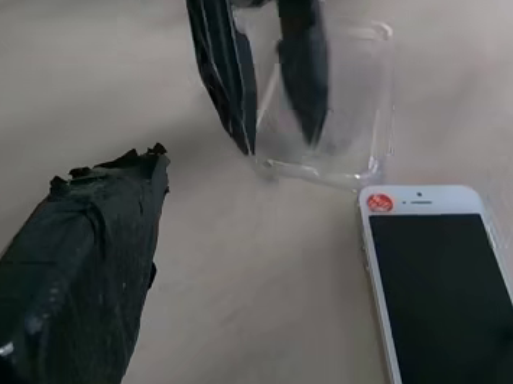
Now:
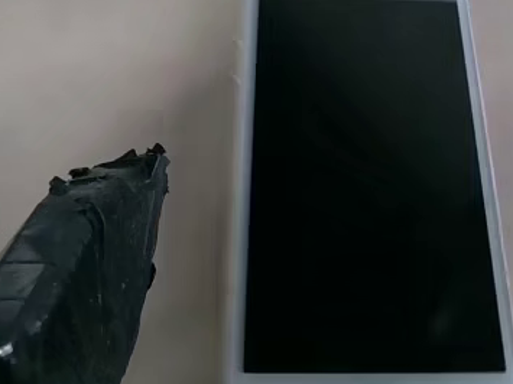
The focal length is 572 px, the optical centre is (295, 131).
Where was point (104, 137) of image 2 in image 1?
[311, 294]
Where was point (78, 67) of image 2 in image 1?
[284, 255]
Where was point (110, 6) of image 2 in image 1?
[292, 219]
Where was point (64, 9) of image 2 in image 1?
[267, 222]
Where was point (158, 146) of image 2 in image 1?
on the gripper
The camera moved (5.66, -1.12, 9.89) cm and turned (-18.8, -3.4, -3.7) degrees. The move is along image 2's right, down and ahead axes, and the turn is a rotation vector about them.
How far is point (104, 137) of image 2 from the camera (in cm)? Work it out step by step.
In image 1: (311, 294)
Lens distortion: small
Without the rotation = (311, 294) rotated by (18.8, 3.4, 3.7) degrees = (340, 104)
Shift in x = 340 - 104 = 236 px
Pixels from centre = 340 - 295 = 45 px
Depth = (focal length * move right - pixels from centre * move ahead) / shift = (572 * 5.66 - 45 * 9.89) / 236 = (3237.52 - 445.05) / 236 = 2792.47 / 236 = 11.8 cm
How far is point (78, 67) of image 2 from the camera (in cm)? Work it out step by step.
In image 1: (284, 255)
Lens distortion: small
Without the rotation = (284, 255) rotated by (18.8, 3.4, 3.7) degrees = (316, 65)
Shift in x = 316 - 78 = 238 px
Pixels from centre = 316 - 295 = 21 px
Depth = (focal length * move right - pixels from centre * move ahead) / shift = (572 * 5.66 - 21 * 9.89) / 238 = (3237.52 - 207.69) / 238 = 3029.83 / 238 = 12.7 cm
